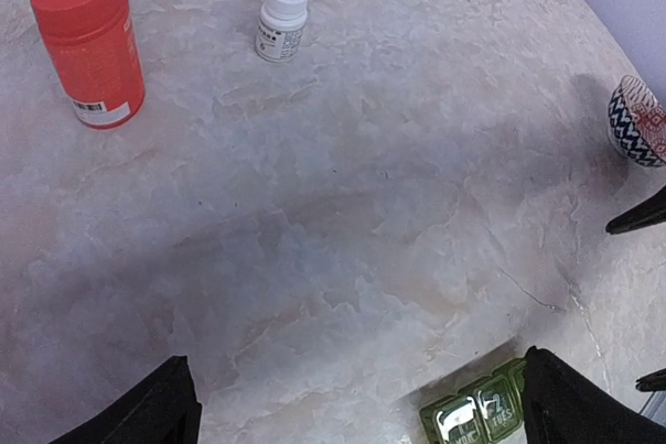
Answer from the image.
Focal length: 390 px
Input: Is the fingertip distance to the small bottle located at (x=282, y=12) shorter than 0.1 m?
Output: no
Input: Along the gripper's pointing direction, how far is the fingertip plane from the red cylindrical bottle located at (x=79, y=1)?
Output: 9.4 cm
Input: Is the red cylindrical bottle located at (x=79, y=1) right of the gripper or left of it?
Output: left
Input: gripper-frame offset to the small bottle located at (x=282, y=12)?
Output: 4.8 cm left, then 8.6 cm up, then 20.4 cm forward
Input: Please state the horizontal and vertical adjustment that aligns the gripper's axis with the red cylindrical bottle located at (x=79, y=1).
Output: 12.5 cm left, then 10.4 cm up
